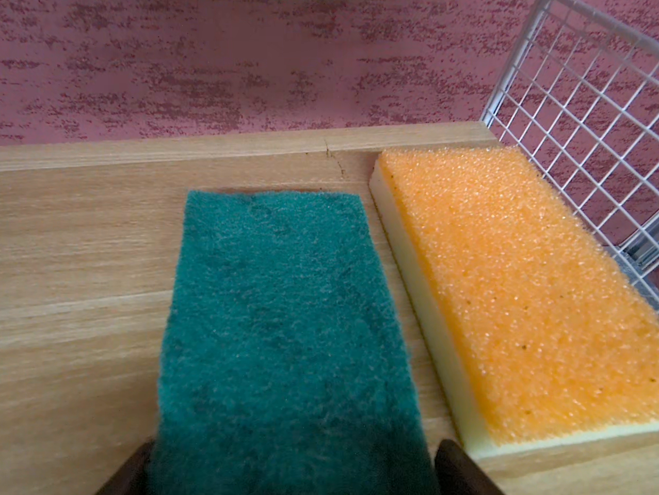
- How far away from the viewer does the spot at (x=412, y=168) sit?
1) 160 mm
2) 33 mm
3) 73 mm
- 1) 160 mm
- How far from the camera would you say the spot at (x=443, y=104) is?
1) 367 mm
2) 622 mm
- 1) 367 mm
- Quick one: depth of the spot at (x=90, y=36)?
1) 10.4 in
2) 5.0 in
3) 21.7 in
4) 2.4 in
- 1) 10.4 in
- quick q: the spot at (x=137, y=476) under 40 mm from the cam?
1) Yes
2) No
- 2) No
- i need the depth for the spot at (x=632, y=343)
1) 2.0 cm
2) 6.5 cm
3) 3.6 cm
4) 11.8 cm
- 4) 11.8 cm
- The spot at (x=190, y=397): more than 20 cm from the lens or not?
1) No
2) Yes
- 1) No
